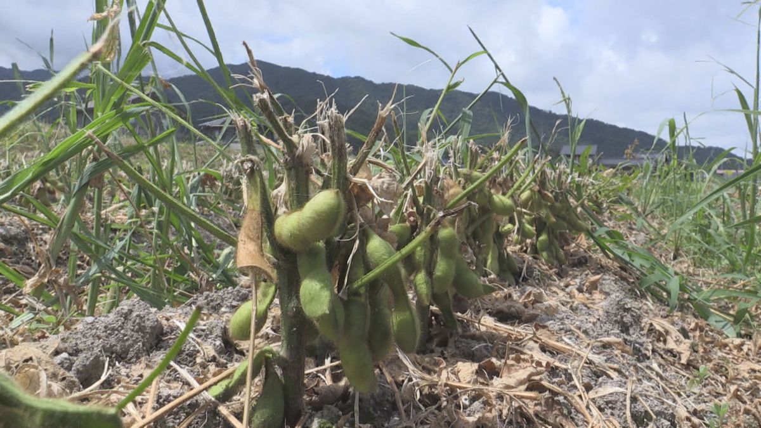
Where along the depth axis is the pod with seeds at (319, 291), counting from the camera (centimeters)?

32.5

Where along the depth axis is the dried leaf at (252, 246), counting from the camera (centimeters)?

33.8

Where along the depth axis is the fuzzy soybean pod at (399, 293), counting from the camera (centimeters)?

37.5

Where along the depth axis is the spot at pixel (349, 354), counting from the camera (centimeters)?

34.6

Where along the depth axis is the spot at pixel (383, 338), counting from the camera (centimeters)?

36.2

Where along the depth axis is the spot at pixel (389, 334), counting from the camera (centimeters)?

36.2

